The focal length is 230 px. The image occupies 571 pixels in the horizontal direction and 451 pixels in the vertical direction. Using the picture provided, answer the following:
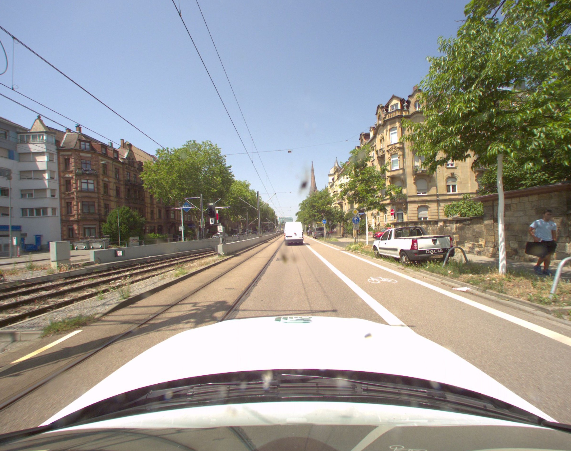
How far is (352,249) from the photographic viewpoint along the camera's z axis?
16.2 meters

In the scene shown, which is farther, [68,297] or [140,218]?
[140,218]

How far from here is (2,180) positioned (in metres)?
33.9

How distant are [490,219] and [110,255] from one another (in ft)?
70.4

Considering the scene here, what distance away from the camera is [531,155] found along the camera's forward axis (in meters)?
4.63

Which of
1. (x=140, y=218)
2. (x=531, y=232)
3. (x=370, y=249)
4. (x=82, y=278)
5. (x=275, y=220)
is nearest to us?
(x=531, y=232)

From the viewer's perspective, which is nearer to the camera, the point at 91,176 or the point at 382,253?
the point at 382,253

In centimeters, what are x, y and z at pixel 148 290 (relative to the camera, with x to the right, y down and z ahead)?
(-348, 163, 591)

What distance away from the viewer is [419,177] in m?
30.8

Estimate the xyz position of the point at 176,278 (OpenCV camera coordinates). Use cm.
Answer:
(-347, 168, 741)

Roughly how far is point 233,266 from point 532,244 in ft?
33.5

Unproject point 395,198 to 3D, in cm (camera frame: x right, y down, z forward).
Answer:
(1523, -370, 3159)

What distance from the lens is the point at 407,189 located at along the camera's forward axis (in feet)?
102

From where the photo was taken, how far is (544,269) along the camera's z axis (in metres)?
6.18

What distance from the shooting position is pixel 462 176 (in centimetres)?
3079

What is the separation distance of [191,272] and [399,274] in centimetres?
734

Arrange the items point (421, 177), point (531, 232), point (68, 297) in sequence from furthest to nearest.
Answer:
point (421, 177)
point (68, 297)
point (531, 232)

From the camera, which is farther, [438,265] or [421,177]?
[421,177]

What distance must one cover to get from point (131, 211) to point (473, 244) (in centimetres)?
4411

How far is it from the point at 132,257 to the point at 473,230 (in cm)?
2184

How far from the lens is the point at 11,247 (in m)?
34.7

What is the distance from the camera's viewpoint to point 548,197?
742 centimetres

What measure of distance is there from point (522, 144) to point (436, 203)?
30373mm
